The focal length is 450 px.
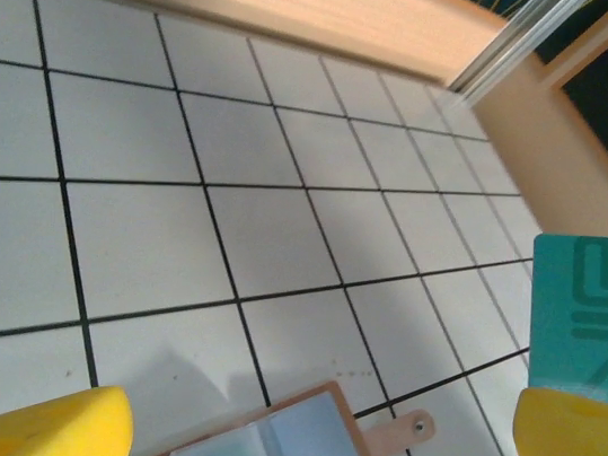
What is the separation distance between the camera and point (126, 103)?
361mm

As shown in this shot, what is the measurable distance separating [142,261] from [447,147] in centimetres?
45.2

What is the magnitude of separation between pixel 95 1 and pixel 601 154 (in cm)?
64.4

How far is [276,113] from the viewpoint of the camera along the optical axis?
0.454 meters

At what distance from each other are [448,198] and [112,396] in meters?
0.506

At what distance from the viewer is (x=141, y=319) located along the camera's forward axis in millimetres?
276

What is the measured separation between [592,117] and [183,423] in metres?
0.662

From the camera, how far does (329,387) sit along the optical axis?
31.5 centimetres

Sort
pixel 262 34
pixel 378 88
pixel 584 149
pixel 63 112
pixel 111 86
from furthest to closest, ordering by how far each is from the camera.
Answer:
pixel 584 149
pixel 378 88
pixel 262 34
pixel 111 86
pixel 63 112

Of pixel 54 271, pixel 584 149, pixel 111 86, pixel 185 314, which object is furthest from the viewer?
pixel 584 149

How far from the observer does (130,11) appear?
420 mm

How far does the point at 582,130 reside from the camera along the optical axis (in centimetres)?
63.4

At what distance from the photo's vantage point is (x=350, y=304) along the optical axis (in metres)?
0.371

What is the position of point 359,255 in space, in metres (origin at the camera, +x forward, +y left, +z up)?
(0.405, -0.051, -0.025)

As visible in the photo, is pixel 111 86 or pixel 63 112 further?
pixel 111 86

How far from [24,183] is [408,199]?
14.15 inches

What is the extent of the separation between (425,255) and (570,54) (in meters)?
0.431

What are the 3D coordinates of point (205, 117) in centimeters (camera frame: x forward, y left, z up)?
(39.8, 8.6, 9.6)

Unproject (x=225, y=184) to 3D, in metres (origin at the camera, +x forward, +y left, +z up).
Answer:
(0.370, 0.064, 0.035)

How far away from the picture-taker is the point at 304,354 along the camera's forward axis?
321 millimetres

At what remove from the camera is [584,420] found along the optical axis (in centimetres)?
7.3

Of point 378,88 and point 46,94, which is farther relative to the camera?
point 378,88

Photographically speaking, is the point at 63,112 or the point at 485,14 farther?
the point at 485,14
